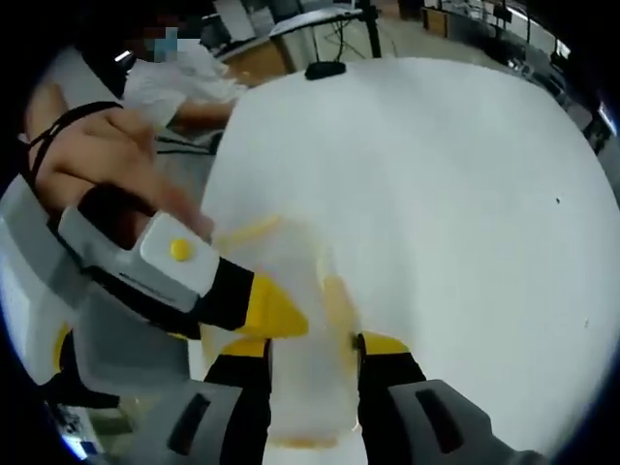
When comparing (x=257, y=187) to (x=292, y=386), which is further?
(x=257, y=187)

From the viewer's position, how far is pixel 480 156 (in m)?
0.20

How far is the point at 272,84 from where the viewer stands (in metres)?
0.42

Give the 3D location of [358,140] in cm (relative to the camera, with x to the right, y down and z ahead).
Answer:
(6.4, -13.8, 26.2)

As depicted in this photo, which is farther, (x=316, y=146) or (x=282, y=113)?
(x=282, y=113)

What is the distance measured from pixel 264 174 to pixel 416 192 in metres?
0.20

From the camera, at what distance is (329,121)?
29.3cm

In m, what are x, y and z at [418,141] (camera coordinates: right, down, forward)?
(0.146, -0.136, 0.237)

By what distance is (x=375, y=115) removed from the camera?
0.904 feet

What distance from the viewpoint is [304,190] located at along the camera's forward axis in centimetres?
25.2

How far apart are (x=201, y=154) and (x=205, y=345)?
0.34 meters

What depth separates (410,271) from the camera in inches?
7.24

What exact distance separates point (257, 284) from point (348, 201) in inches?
6.78

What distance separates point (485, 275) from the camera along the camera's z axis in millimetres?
157

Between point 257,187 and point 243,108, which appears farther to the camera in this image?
point 243,108

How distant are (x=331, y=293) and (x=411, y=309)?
0.08 m

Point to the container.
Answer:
[291,281]

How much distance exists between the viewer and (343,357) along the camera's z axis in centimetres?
17.1
